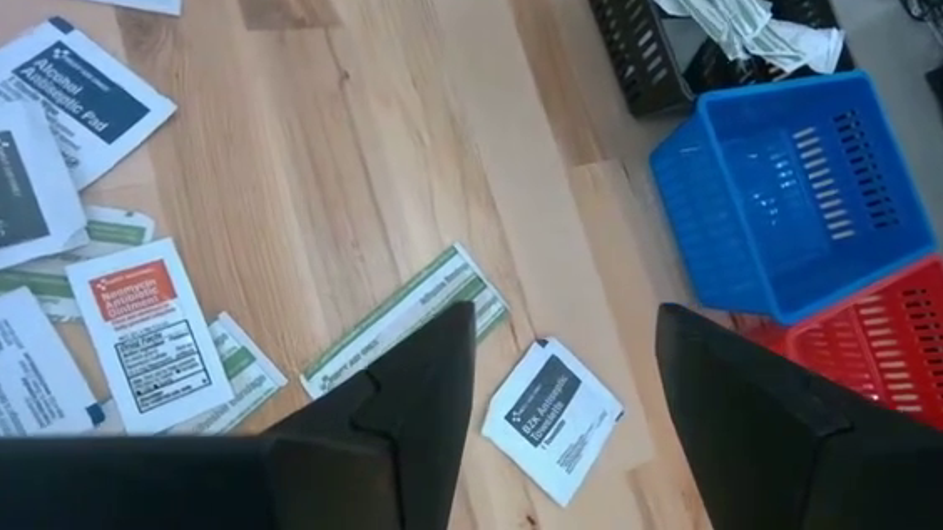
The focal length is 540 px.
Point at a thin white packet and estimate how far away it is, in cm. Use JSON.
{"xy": [30, 201], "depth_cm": 17.3}
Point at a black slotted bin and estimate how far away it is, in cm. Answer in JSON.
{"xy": [661, 87], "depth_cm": 27.0}
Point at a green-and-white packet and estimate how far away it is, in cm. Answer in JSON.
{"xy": [450, 281], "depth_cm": 23.7}
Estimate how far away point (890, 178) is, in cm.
32.1
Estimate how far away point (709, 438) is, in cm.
8.3
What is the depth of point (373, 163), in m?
0.234
